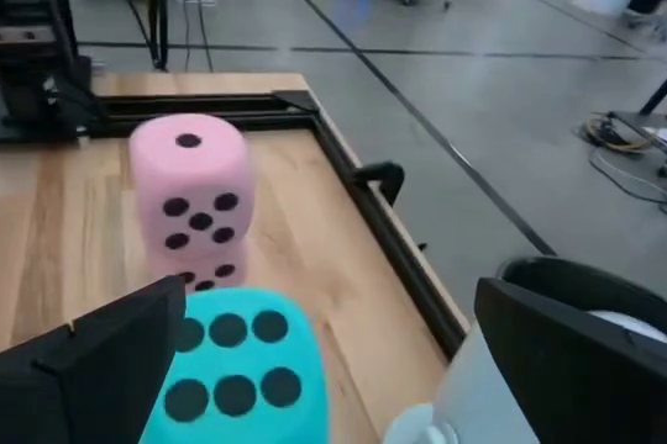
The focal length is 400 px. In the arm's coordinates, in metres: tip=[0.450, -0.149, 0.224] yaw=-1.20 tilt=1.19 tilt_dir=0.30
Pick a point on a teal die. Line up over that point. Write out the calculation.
Teal die: pixel (242, 395)
Going straight down, the gripper lands at: (291, 409)
Offset right in the picture ≈ -0.020 m
Offset up in the picture ≈ 0.004 m
Picture right, in the arm's axes = (cos(yaw), sin(yaw)) = (cos(-1.20), sin(-1.20)) = (0.362, -0.932)
Picture up, in the arm's axes = (-sin(yaw), cos(yaw)) = (0.932, 0.362)
Move = offset right × picture right + offset up × picture up = -0.020 × (0.362, -0.932) + 0.004 × (0.932, 0.362) = (-0.004, 0.020) m
New position = tip + move = (0.450, -0.149) + (-0.004, 0.020) = (0.446, -0.129) m
Distance to move = √((-0.004)² + 0.020²) = 0.02040 m
Lined up already (within 0.02 m)? 0.02040 ≥ 0.02, so no
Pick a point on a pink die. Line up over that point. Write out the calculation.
Pink die: pixel (188, 147)
Going straight down, the gripper lands at: (291, 409)
Offset right in the picture ≈ -0.072 m
Offset up in the picture ≈ 0.165 m
Picture right, in the arm's axes = (cos(yaw), sin(yaw)) = (cos(-1.20), sin(-1.20)) = (0.362, -0.932)
Picture up, in the arm's axes = (-sin(yaw), cos(yaw)) = (0.932, 0.362)
Move = offset right × picture right + offset up × picture up = -0.072 × (0.362, -0.932) + 0.165 × (0.932, 0.362) = (0.128, 0.127) m
New position = tip + move = (0.450, -0.149) + (0.128, 0.127) = (0.578, -0.022) m
Distance to move = √(0.128² + 0.127²) = 0.180 m
Lined up already (within 0.02 m)? 0.180 ≥ 0.02, so no
